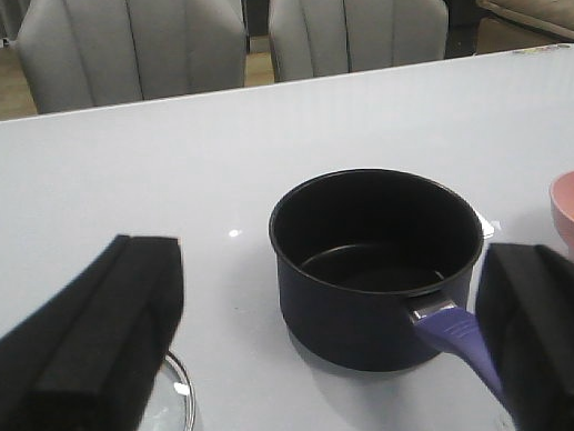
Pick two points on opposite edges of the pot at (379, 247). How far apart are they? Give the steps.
Physical size: about 17.7 cm
Opposite edges: (368, 169), (392, 370)
Size in pixels = sqrt((392 - 368)^2 + (370 - 169)^2) = 202 px
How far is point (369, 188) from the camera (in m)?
0.51
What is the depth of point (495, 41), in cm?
191.4
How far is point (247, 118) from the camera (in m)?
0.83
